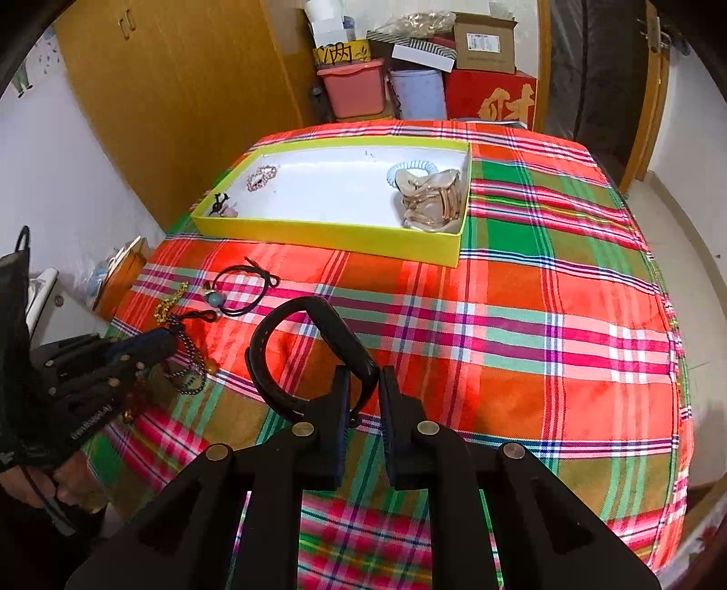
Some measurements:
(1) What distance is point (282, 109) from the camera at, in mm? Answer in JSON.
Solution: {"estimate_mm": 616}
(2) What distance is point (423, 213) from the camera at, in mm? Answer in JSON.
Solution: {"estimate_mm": 183}
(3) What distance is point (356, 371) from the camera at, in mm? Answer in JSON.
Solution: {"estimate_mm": 118}
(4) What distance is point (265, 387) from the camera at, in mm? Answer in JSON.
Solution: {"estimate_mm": 122}
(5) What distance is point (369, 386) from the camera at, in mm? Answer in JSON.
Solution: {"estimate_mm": 117}
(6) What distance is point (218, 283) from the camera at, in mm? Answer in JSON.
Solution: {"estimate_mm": 233}
